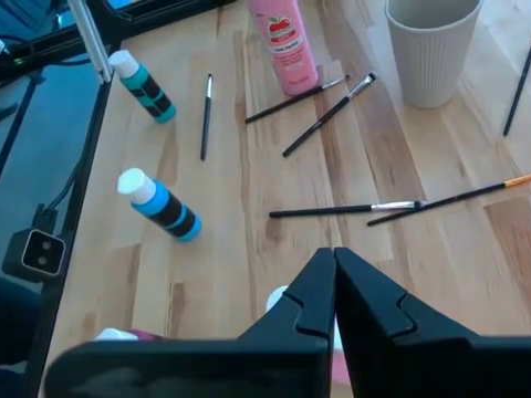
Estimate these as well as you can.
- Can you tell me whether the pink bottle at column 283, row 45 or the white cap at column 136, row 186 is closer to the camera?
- Between the pink bottle at column 283, row 45 and the white cap at column 136, row 186, the lens is nearest to the white cap.
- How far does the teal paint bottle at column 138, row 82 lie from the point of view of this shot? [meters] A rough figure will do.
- The z-distance from the camera to the teal paint bottle at column 138, row 82 is 0.44 m.
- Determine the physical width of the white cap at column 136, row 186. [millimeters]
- The breadth of the white cap at column 136, row 186 is about 33 mm.
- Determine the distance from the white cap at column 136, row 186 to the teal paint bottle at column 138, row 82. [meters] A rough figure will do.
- Between the white cap at column 136, row 186 and the teal paint bottle at column 138, row 82, the distance is 0.19 m.
